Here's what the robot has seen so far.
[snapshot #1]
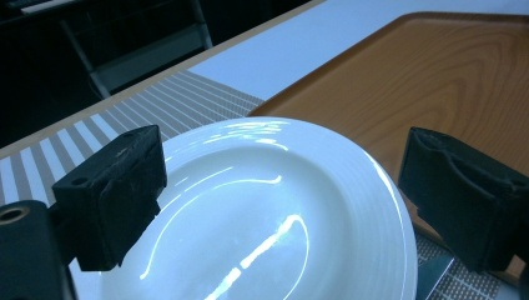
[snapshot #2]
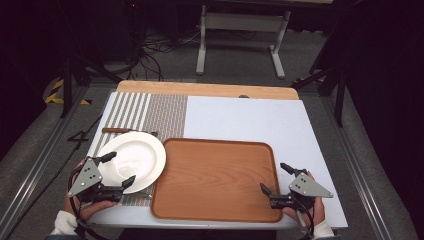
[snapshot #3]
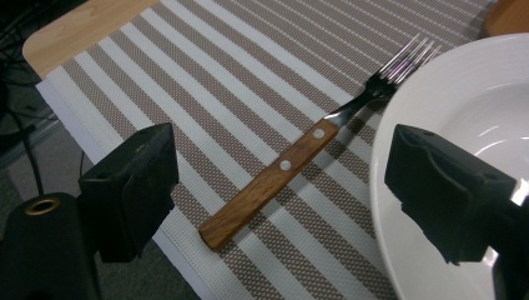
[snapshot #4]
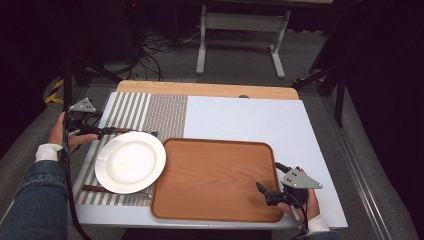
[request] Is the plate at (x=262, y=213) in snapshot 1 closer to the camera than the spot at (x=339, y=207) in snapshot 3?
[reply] No.
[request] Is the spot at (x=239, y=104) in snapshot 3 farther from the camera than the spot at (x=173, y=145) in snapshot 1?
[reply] No.
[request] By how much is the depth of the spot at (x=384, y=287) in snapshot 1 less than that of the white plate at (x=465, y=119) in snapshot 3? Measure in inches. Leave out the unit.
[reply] 1
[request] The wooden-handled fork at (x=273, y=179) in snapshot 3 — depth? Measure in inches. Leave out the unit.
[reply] 6
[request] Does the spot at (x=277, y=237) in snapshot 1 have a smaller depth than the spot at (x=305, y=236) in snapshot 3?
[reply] No.
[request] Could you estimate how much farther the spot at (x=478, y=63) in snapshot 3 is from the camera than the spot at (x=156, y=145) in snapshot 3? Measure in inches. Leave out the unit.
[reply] 3
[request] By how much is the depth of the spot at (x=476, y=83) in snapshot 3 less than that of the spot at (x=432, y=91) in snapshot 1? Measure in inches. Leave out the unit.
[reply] 5
